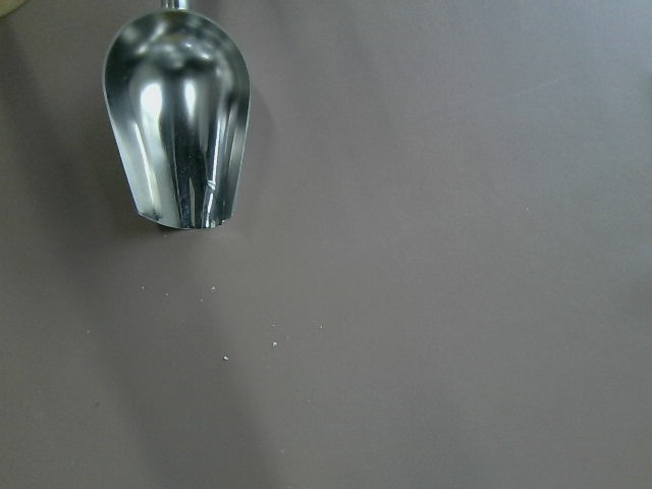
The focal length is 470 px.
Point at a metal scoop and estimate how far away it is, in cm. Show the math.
Position in the image: (175, 70)
Endpoints: (109, 114), (248, 114)
Apparent span = 248 - 109 = 139 px
Actual span ≈ 9.2 cm
Distance from the camera = focal length × actual span / apparent span = 470 × 9.2 / 139 = 31.1 cm
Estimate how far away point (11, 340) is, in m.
0.361
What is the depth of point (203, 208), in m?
0.343
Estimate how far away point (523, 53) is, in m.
0.360
